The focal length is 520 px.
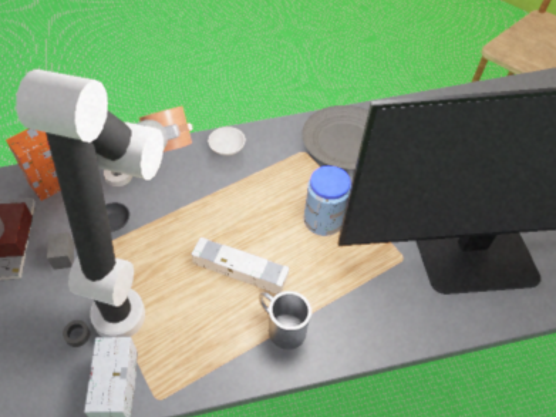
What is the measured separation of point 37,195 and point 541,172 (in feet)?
3.389

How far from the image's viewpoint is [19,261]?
1.060 metres

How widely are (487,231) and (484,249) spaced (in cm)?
9.1

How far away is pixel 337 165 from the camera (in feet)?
4.102

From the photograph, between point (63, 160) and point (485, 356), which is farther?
point (485, 356)

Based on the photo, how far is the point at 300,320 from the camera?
3.365 feet

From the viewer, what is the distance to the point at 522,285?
3.582 ft

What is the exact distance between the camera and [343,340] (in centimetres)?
101.1

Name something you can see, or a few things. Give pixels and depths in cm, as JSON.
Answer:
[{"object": "box", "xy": [34, 161], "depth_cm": 109.3}, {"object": "monitor", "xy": [509, 174], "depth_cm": 92.3}]

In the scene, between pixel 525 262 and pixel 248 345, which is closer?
pixel 248 345

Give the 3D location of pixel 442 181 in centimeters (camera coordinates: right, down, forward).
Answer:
(27.5, -4.6, 91.5)

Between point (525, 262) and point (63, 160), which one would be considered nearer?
point (63, 160)

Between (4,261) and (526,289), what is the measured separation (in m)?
1.072

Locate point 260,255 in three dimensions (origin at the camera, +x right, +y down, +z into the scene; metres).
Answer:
(-0.038, 0.100, 1.116)

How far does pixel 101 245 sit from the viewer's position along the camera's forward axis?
31.52 inches

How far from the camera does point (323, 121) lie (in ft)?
4.445

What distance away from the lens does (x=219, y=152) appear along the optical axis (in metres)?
1.254

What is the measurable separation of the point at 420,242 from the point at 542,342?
3.439 feet
